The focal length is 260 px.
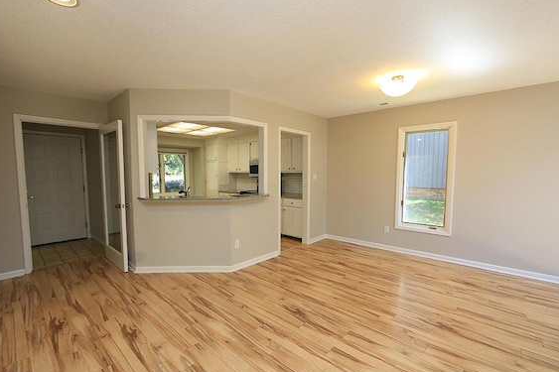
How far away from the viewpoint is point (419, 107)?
4.26 meters

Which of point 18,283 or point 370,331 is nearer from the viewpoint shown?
point 370,331

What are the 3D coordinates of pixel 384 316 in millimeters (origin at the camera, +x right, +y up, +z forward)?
(998, -1252, 2481)

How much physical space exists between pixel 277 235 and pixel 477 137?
3239 millimetres

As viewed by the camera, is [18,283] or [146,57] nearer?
[146,57]

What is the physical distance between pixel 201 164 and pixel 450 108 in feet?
18.8

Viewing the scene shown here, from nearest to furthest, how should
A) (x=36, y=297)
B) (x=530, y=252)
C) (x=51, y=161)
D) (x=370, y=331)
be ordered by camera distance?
(x=370, y=331)
(x=36, y=297)
(x=530, y=252)
(x=51, y=161)

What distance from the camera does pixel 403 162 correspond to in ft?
14.6

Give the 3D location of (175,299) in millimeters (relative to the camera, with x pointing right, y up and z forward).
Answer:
(-1128, -1221, 2753)

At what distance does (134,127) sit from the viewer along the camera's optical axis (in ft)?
11.0

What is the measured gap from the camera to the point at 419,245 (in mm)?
4329

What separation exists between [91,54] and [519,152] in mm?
5027

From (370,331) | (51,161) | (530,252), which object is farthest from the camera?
(51,161)

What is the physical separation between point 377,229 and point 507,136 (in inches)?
89.0

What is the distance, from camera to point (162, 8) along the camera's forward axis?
1733mm

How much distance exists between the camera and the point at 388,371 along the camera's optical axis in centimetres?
180

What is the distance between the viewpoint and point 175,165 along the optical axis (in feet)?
23.6

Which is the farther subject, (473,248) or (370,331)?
(473,248)

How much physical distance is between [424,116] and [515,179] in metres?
1.48

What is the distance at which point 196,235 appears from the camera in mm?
3533

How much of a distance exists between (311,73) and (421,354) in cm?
277

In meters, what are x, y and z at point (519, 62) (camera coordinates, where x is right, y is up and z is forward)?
(2.38, 1.22, 2.68)

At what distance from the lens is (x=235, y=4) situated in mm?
1705
